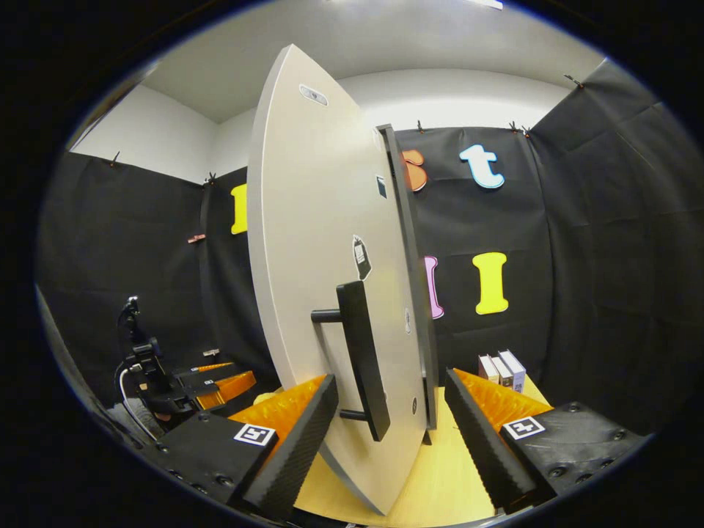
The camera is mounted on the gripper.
What's the 3D distance the point at <428, 261> to the point at <240, 399>? A rough figure will do.
1.16 m
What's the 3D distance the point at <527, 268> to the point at <478, 114>? A rough figure will do.
0.94 m
What's the 3D distance the point at <549, 201> to the point at <460, 116>? A rough figure will do.
0.67 m
Is it the point at <460, 116> or the point at <527, 268> that's farther from the camera?
The point at <460, 116>
Please tell me whether the point at <549, 201> or the point at <240, 399> is farther from the camera.
The point at <240, 399>
